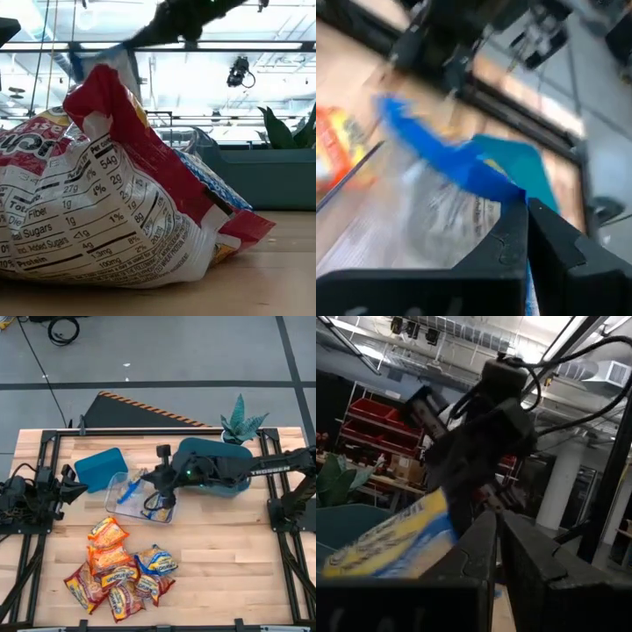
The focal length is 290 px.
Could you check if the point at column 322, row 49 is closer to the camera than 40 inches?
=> yes
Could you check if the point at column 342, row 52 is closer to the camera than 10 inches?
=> no
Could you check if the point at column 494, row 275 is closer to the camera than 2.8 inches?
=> yes
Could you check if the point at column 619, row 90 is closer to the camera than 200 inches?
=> yes
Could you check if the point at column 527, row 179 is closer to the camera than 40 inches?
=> yes
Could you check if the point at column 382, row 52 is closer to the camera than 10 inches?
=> no
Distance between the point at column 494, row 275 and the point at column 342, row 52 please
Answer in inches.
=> approx 19.7 inches
